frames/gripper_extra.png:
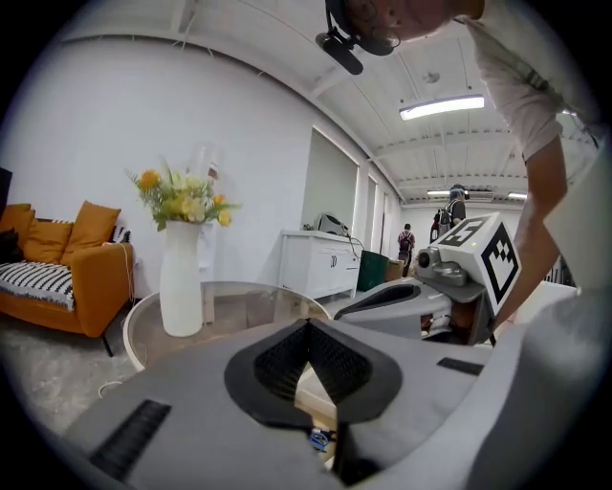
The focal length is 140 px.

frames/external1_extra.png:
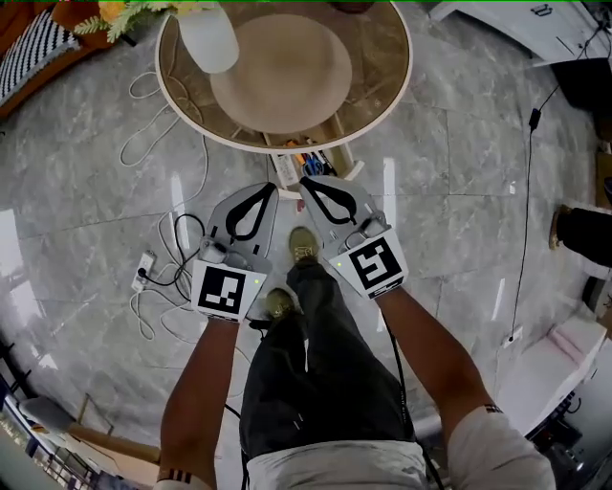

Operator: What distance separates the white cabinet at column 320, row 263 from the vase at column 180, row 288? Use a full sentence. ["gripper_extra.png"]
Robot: In the real scene, the white cabinet at column 320, row 263 and the vase at column 180, row 288 are separated by 4.1 feet, point to point.
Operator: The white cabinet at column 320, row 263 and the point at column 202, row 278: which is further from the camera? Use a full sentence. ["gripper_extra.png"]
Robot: Between the white cabinet at column 320, row 263 and the point at column 202, row 278, the one lying at greater depth is the white cabinet at column 320, row 263.
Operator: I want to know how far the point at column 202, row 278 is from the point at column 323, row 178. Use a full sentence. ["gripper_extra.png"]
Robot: The real-world distance between the point at column 202, row 278 and the point at column 323, row 178 is approximately 7.1 feet.
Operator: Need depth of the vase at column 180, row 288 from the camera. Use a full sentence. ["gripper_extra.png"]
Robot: Looking through the camera, the vase at column 180, row 288 is about 0.8 feet away.
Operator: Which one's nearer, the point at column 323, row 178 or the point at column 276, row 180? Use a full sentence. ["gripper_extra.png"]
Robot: The point at column 323, row 178 and the point at column 276, row 180 differ in depth, and the closer of them is the point at column 276, row 180.
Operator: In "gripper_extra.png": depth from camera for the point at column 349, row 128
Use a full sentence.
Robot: The z-distance from the camera to the point at column 349, row 128 is 6.9 feet.
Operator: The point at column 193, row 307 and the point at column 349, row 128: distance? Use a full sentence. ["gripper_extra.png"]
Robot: The direct distance between the point at column 193, row 307 and the point at column 349, row 128 works out to 10.1 feet.
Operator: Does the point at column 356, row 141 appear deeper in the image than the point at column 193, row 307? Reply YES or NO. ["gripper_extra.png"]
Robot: YES
